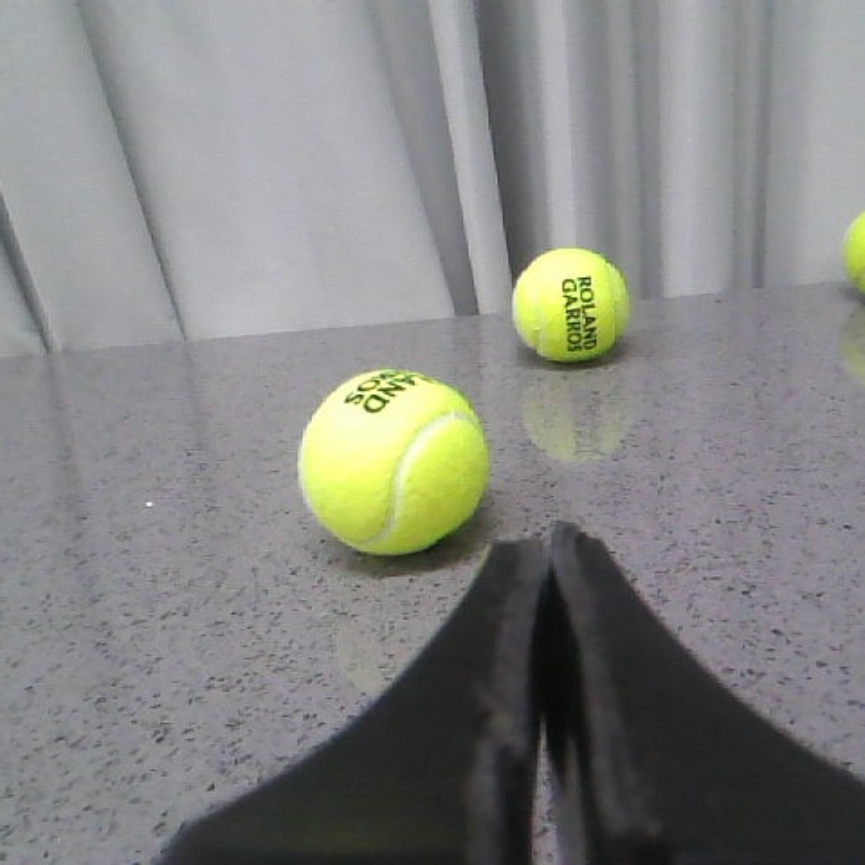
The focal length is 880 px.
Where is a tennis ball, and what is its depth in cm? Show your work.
Location: (391, 451)
Edges: (298, 462), (487, 462)
Size in the image = 487 − 298 = 189 px
Real size ≈ 6.8 cm
Depth = focal length × real size / size in the image = 880 × 6.8 / 189 = 31.7 cm
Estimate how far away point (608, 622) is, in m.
0.09
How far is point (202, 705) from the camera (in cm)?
26.2
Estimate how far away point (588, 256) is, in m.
0.52
